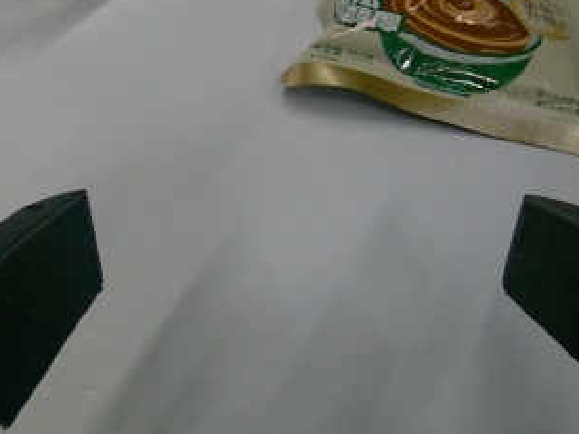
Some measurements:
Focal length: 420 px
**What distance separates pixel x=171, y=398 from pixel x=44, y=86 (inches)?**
5in

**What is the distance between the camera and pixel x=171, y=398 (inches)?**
5in

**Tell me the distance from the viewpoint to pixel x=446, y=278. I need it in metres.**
0.13m

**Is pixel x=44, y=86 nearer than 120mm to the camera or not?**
Nope

